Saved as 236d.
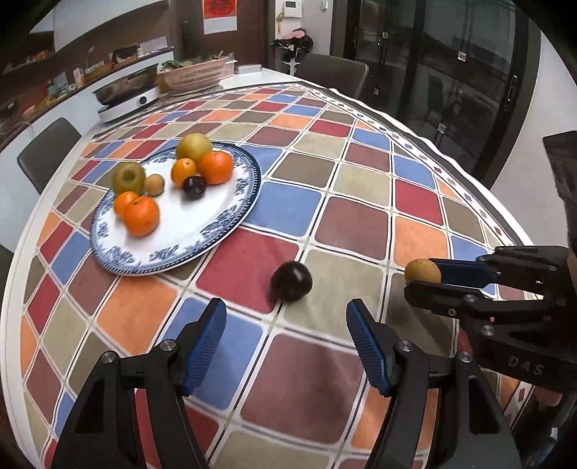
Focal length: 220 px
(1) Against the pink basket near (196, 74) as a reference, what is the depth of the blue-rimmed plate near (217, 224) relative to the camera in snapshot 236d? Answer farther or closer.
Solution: Closer
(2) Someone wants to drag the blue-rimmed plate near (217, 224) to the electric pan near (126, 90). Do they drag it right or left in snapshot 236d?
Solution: Left
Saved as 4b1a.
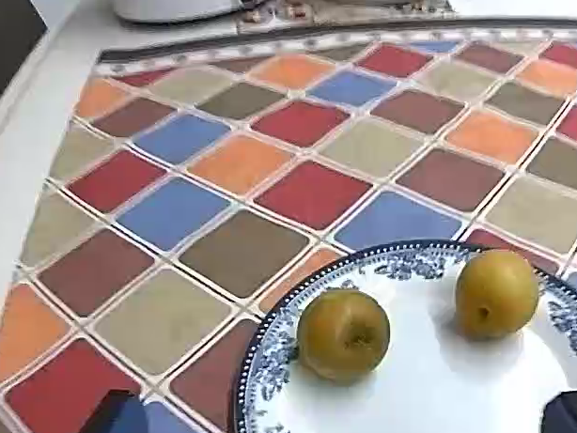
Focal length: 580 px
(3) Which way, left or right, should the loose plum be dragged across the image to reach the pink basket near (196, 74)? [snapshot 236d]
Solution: Left
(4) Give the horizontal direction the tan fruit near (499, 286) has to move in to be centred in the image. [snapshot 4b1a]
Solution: Left
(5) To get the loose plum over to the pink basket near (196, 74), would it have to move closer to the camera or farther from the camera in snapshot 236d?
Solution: Farther
